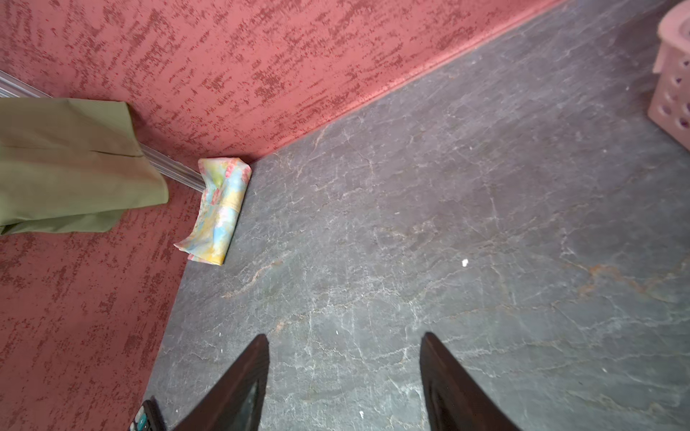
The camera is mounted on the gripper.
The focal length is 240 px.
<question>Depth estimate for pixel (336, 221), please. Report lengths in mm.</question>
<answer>It's 376 millimeters away.</answer>
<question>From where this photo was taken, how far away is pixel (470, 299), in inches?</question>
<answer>Pixel (470, 299) sits about 9.2 inches away.</answer>
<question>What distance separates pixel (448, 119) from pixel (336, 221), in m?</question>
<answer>Looks like 0.205 meters.</answer>
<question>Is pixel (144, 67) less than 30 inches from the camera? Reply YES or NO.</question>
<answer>YES</answer>
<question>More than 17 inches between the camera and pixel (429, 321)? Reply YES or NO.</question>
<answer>NO</answer>
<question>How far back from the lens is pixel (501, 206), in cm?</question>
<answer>It's roughly 24.8 centimeters from the lens.</answer>
